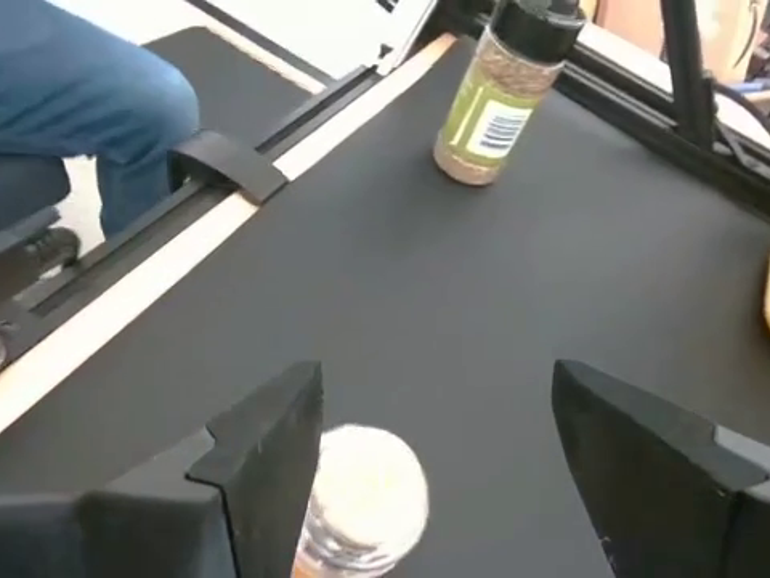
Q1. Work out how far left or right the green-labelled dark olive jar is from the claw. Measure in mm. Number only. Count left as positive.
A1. -46

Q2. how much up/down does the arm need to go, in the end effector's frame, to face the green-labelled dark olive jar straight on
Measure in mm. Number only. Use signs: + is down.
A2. -54

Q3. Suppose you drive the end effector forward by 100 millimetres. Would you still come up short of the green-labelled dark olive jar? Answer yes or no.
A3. yes

